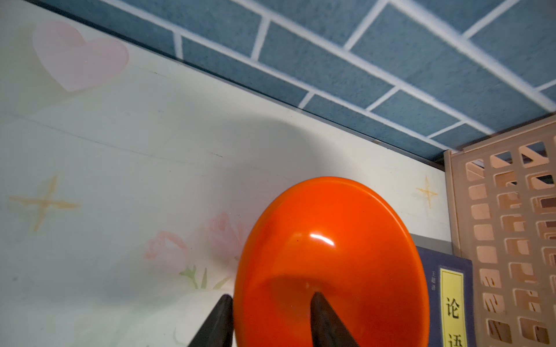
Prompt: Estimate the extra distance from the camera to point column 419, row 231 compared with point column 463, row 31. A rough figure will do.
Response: About 8 cm

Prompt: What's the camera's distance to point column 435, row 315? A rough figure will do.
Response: About 17 cm

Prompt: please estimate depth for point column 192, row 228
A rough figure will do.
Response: About 13 cm

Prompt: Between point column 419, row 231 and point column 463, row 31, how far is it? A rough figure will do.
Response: About 16 cm

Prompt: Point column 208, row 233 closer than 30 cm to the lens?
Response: Yep

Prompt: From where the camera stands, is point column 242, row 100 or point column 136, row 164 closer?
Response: Point column 136, row 164

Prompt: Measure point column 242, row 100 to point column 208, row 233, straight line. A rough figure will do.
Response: About 11 cm

